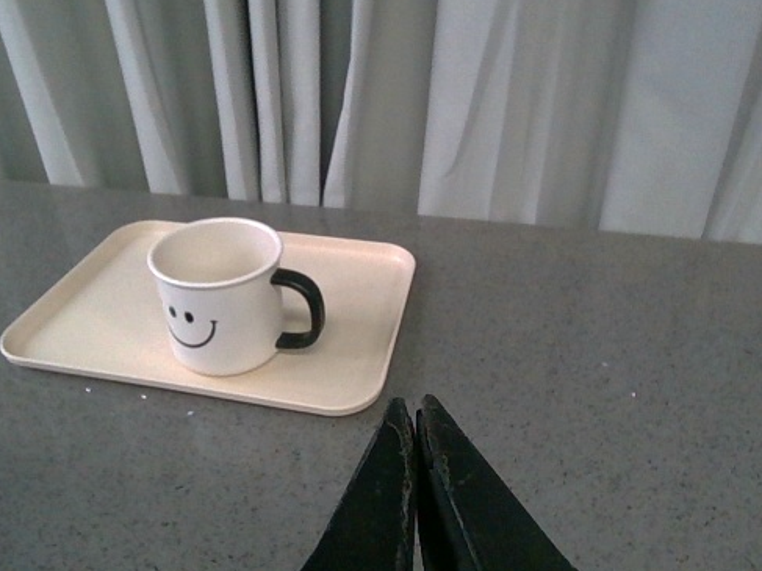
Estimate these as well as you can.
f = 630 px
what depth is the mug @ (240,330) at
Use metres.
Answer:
0.437
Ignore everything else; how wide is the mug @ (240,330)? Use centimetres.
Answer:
9.1
